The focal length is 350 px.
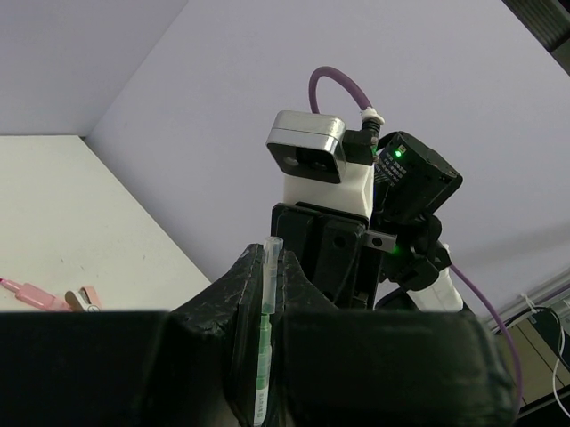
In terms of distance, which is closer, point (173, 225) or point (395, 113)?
point (395, 113)

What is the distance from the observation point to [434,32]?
0.694 metres

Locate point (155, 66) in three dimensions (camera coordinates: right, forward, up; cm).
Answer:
(-31.5, 84.5, 36.6)

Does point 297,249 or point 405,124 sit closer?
point 297,249

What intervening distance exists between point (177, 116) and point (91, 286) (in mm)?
456

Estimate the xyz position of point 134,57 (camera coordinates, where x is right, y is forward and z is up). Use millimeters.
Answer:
(-354, 812, 374)

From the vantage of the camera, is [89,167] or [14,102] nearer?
[14,102]

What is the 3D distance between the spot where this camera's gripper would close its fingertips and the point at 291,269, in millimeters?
36

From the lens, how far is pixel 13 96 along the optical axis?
2.142 feet

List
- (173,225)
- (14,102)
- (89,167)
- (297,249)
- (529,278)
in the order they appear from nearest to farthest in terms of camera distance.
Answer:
(297,249), (14,102), (529,278), (89,167), (173,225)

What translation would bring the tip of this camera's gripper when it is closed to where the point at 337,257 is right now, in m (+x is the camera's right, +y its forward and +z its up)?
(0.037, 0.054, -0.007)

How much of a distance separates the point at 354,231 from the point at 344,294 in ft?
0.128

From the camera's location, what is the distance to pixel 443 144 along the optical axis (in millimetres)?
734

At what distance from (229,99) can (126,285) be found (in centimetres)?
47.0

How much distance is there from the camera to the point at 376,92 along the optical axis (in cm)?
74.3

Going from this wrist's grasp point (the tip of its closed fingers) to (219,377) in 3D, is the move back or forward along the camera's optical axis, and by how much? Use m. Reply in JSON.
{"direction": "back", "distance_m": 0.094}

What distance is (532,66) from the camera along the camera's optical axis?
0.668 meters

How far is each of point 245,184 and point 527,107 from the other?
24.33 inches

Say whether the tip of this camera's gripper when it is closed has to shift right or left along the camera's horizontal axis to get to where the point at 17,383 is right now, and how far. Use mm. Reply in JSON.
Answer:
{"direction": "left", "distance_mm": 17}

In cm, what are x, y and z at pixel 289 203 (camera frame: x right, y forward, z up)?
(0.3, 23.5, 0.9)

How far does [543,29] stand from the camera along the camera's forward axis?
2.185m

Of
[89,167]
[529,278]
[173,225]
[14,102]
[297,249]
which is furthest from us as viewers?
[173,225]

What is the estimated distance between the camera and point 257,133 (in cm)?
82.4

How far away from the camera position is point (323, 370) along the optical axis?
31 mm

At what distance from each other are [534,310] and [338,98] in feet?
2.043

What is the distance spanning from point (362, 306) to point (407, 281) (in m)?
0.126

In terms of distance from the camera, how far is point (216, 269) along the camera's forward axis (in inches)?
36.49
